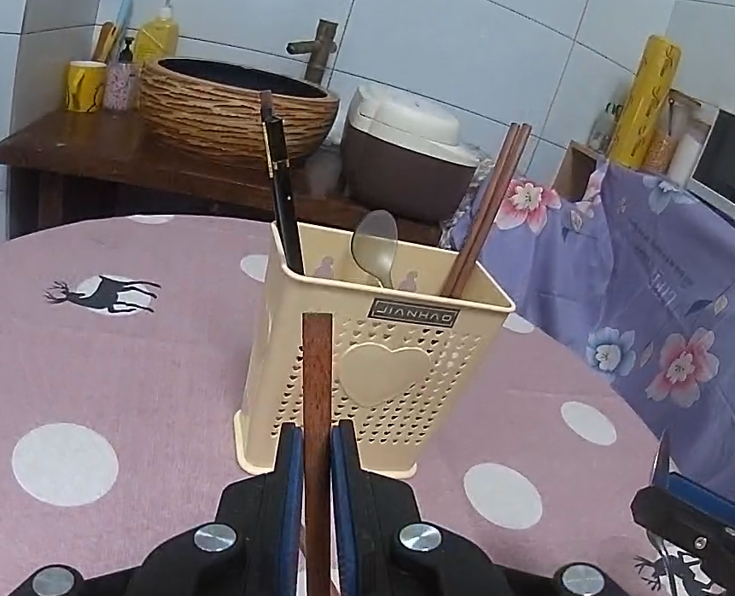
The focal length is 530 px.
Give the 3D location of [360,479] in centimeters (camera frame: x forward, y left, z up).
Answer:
(9.3, 0.1, -3.3)

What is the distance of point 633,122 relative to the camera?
1136 mm

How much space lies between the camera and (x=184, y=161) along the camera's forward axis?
823mm

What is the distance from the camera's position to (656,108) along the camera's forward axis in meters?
1.113

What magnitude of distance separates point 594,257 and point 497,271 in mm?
268

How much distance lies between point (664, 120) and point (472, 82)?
518mm

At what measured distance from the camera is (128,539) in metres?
0.252

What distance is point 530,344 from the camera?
24.80 inches

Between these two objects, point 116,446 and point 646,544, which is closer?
point 116,446

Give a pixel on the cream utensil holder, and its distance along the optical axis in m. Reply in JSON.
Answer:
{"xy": [375, 367], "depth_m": 0.300}

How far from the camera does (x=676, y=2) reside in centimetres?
116.9

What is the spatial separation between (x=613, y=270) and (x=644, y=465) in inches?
27.38

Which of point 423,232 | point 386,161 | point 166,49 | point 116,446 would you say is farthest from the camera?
point 166,49

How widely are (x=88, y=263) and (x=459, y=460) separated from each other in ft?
1.313

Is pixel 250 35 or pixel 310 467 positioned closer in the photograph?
pixel 310 467

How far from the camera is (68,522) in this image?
244 mm

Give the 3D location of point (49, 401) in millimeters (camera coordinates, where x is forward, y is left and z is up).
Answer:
(313, 221, -73)

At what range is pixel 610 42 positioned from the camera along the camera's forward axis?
48.41 inches
